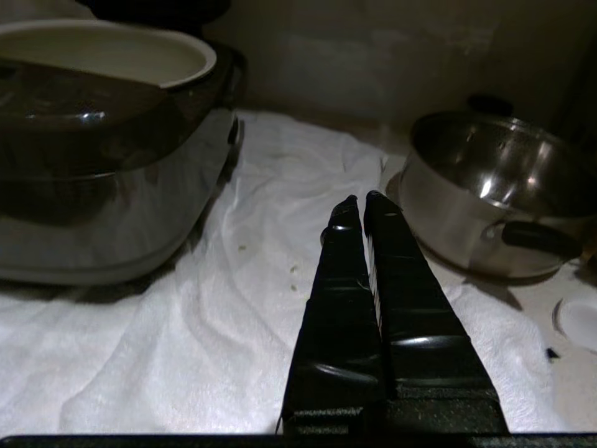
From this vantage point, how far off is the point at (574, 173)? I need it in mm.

499 mm

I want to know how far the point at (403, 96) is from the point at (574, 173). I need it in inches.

11.4 in

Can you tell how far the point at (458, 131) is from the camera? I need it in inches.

22.2 in

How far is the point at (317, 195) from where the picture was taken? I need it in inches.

21.2 in

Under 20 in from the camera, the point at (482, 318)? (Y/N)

Y

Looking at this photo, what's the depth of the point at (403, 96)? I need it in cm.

65.5 cm

